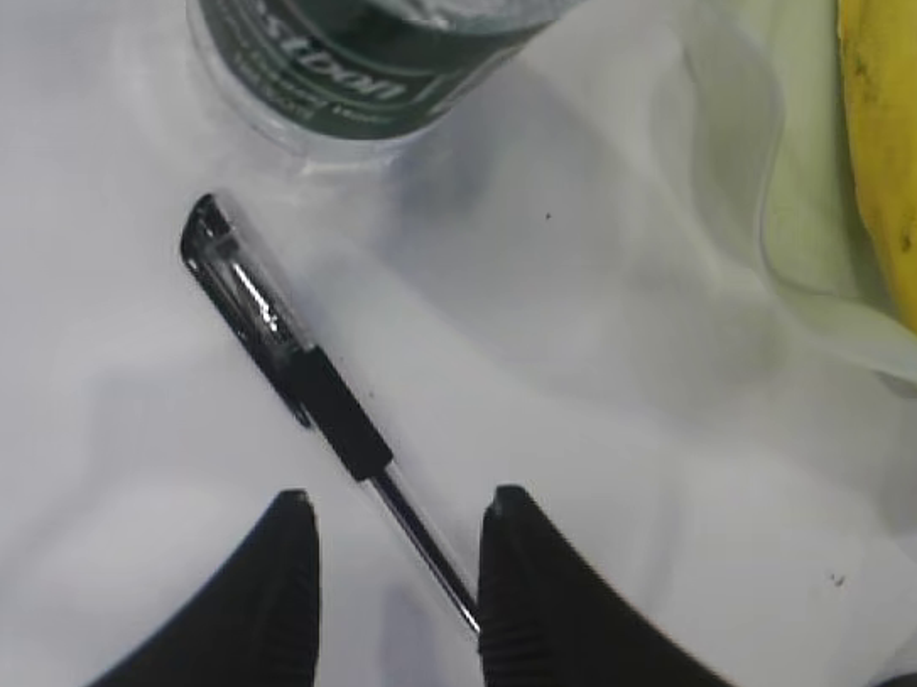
**Question:** Suppose a tracker confused the two and placed the pen near (304, 384) at the banana near (897, 152)'s location. In the image, is its error toward the left or right? Answer in JSON.
**Answer:** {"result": "right"}

**Question:** If a curtain were drawn across the photo starting from the left edge, would the banana near (897, 152) be hidden before the centre is? Answer in JSON.
**Answer:** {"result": "no"}

